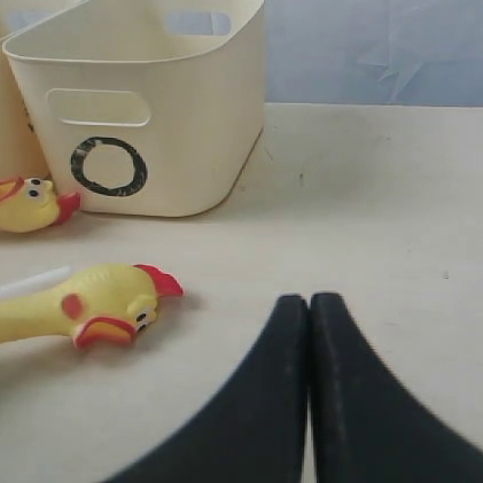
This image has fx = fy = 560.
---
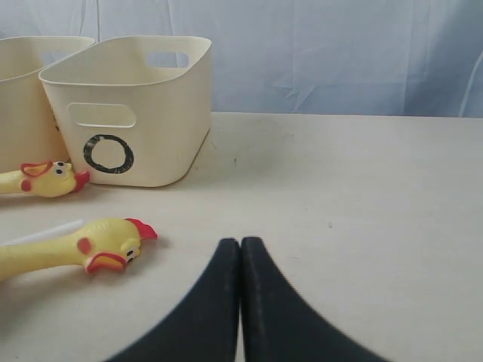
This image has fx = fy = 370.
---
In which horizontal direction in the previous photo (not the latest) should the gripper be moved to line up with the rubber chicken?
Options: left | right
left
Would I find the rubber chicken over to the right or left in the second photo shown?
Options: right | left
left
